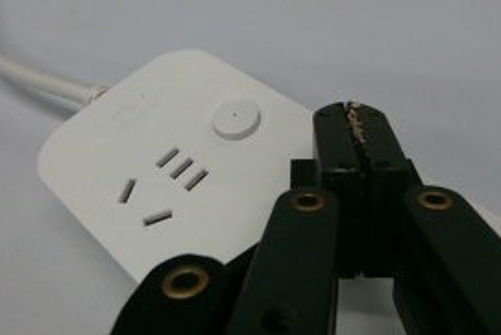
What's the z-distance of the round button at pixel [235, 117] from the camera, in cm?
12.1
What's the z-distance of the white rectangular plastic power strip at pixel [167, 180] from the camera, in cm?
11.2
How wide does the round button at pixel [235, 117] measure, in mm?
14
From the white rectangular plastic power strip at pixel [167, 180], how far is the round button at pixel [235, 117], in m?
0.027
